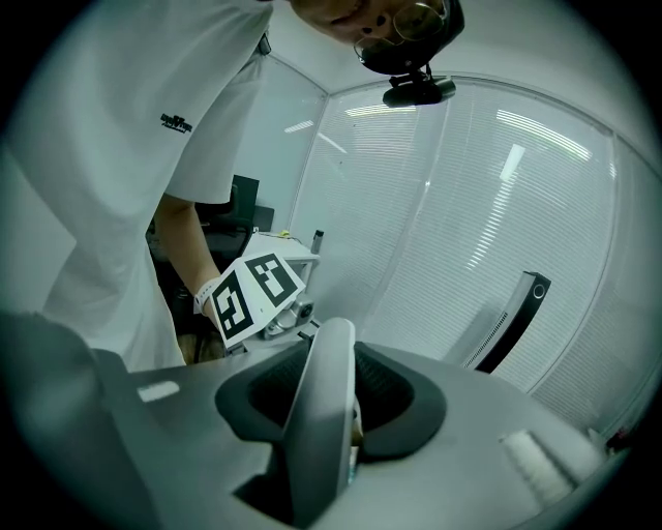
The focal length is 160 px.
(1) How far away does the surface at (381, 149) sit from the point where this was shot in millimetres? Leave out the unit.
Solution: 910
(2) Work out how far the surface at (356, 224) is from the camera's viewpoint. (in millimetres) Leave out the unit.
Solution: 1088
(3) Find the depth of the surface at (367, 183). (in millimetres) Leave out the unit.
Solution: 1004
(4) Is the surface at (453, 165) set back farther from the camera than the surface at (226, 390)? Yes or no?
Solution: yes
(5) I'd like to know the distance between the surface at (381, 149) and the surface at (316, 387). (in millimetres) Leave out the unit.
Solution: 1259
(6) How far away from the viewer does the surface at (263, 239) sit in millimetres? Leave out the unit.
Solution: 1258
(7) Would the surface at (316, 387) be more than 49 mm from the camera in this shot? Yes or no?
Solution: yes
